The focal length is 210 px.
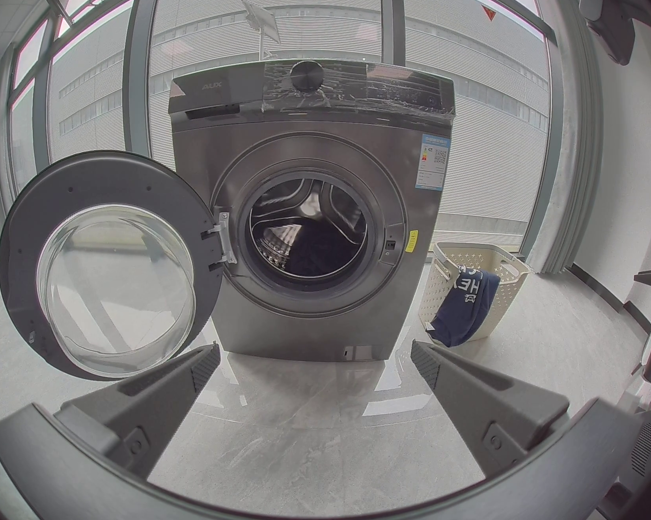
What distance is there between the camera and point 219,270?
42.8 cm

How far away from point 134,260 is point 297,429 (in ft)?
1.886

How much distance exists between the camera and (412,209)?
0.415 m

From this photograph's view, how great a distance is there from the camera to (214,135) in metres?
0.325

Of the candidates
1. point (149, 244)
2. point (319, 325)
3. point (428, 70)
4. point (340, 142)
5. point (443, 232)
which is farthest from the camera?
point (443, 232)

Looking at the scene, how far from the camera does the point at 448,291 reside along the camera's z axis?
2.195ft

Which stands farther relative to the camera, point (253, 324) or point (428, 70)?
point (428, 70)

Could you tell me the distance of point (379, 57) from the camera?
75.0cm

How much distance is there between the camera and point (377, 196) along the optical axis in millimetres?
405

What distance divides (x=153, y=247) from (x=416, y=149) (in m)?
0.504

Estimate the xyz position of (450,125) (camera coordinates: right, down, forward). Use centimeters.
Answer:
(25.2, -26.0, 32.4)

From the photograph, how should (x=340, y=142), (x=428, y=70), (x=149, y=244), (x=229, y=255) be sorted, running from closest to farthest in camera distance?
(x=149, y=244)
(x=340, y=142)
(x=229, y=255)
(x=428, y=70)

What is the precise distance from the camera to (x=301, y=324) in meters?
0.576

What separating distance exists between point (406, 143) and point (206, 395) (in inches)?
33.75

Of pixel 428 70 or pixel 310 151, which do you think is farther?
pixel 428 70

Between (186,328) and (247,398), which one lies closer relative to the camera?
(186,328)

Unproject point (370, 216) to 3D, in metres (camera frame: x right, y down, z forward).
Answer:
(0.094, -0.091, 0.424)

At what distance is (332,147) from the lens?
352 millimetres

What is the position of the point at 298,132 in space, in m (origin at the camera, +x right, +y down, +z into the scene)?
(-0.048, -0.234, 0.334)

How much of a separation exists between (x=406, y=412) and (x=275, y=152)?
2.554 feet

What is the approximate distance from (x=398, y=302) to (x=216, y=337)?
0.668 metres

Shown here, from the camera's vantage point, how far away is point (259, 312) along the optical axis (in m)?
0.552

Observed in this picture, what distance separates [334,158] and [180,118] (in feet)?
1.086
